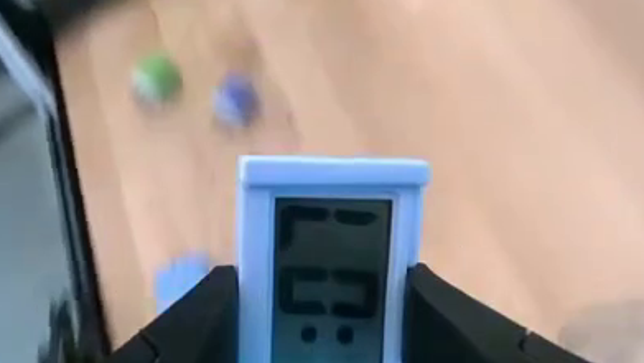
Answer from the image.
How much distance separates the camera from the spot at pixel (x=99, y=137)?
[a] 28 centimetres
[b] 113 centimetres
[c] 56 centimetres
c
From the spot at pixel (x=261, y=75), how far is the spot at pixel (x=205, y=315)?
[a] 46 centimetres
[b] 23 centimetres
a
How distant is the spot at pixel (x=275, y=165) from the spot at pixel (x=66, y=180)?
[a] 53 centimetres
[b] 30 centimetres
a
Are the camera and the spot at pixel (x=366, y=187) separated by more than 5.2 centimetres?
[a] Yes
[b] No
a
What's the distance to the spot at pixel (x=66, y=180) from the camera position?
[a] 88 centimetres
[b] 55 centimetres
b
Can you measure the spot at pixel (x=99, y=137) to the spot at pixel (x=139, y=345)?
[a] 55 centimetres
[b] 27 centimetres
a
